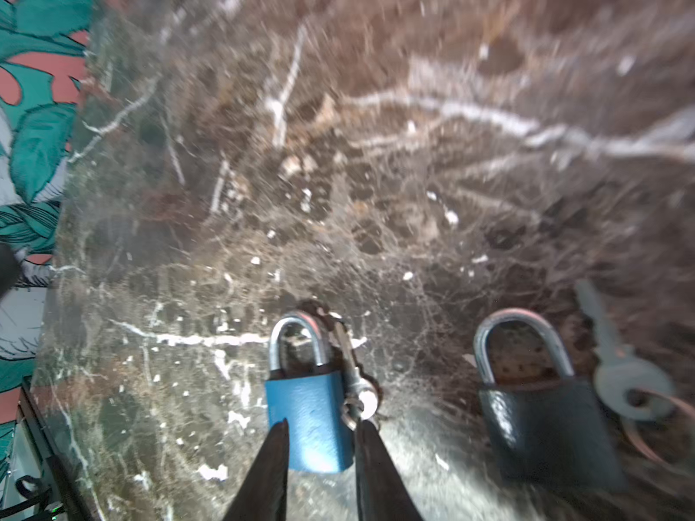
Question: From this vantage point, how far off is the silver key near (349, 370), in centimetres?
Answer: That's 14.2 cm.

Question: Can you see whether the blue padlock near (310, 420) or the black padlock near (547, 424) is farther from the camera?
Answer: The blue padlock is the more distant one.

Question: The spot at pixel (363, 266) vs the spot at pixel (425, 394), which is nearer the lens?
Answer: The spot at pixel (425, 394), it seems.

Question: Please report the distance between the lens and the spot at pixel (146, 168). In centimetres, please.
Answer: The depth is 28.1 cm.

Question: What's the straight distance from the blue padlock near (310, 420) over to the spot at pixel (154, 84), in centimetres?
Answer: roughly 34.2 cm

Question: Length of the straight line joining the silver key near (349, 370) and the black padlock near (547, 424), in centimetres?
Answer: approx 7.7 cm

